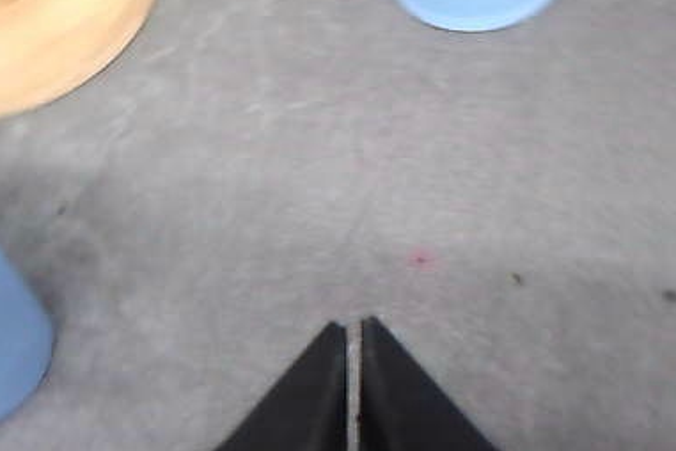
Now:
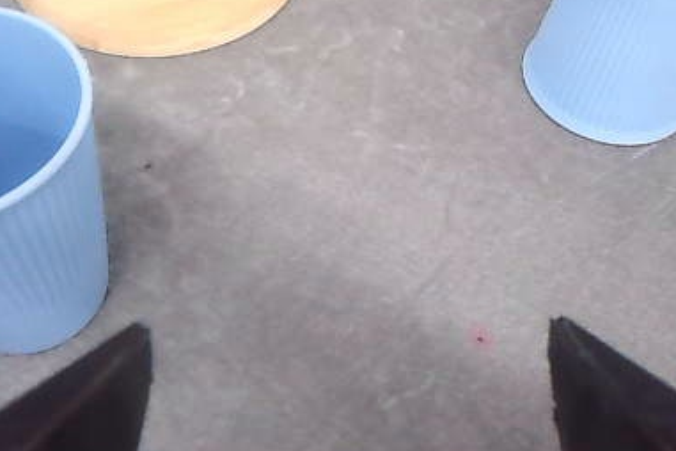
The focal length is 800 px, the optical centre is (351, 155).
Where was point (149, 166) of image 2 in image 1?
[63, 209]
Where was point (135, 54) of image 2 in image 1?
[20, 109]
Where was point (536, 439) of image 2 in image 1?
[497, 332]
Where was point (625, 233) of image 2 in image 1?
[532, 108]
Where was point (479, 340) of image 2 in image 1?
[420, 260]
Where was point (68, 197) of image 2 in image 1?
out of view
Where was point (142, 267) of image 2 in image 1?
[82, 307]
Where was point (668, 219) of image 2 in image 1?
[569, 79]
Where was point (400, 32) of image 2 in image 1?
out of view
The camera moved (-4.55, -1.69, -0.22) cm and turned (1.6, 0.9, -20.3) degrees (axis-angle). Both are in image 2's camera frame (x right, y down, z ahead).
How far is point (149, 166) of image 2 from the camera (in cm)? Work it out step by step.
In image 1: (63, 209)
Lens distortion: small
Corrected for the turn = (63, 209) rotated by (-1.6, -0.9, 20.3) degrees = (44, 125)
Shift in x = 44 - 149 = -105 px
Pixels from centre = 44 - 351 = -307 px
Depth = (focal length · move right - pixels from centre · move ahead) / shift = (800 · (-4.55) - (-307) · (-0.22)) / (-105) = (-3640 - 67.54) / (-105) = -3707.54 / (-105) = 35.3 cm
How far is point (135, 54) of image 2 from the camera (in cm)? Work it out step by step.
In image 1: (20, 109)
Lens distortion: small
Corrected for the turn = (20, 109) rotated by (-1.6, -0.9, 20.3) degrees = (39, 16)
Shift in x = 39 - 135 = -96 px
Pixels from centre = 39 - 351 = -312 px
Depth = (focal length · move right - pixels from centre · move ahead) / shift = (800 · (-4.55) - (-312) · (-0.22)) / (-96) = (-3640 - 68.64) / (-96) = -3708.64 / (-96) = 38.6 cm
